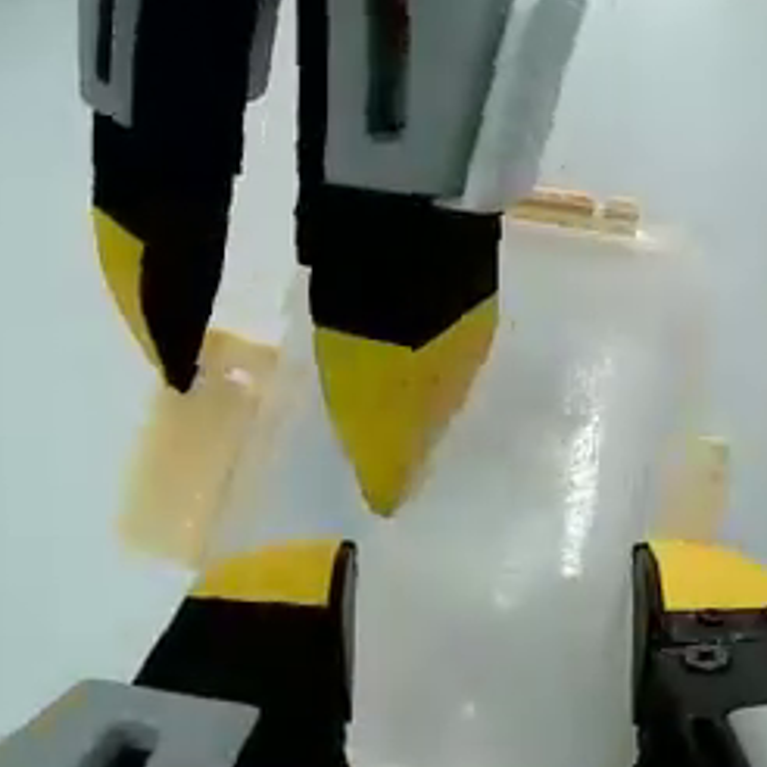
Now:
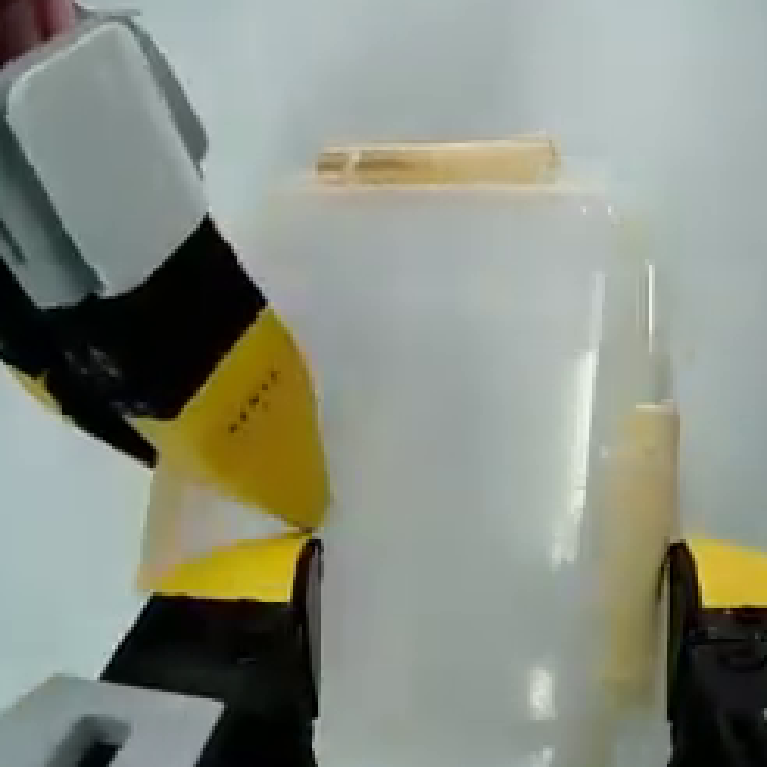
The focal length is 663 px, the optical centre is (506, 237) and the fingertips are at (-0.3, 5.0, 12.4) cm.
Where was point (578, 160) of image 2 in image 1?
[655, 225]
